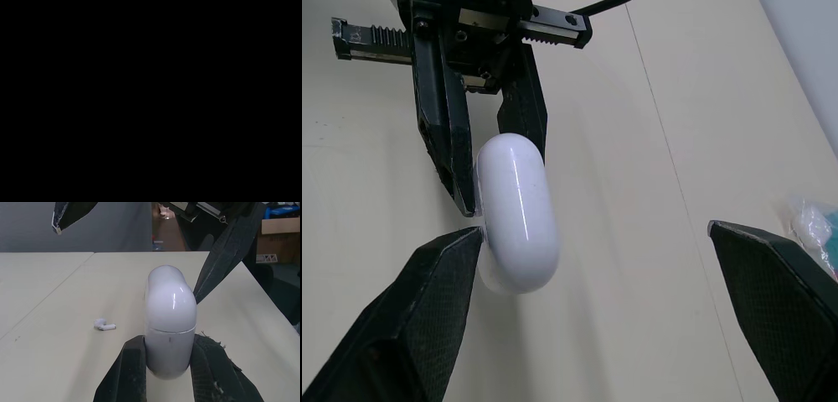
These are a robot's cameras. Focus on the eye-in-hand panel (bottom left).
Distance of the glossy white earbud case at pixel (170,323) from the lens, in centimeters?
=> Depth: 7.5 centimeters.
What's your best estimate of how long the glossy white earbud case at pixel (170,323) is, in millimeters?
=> Best guess, 49 millimeters.
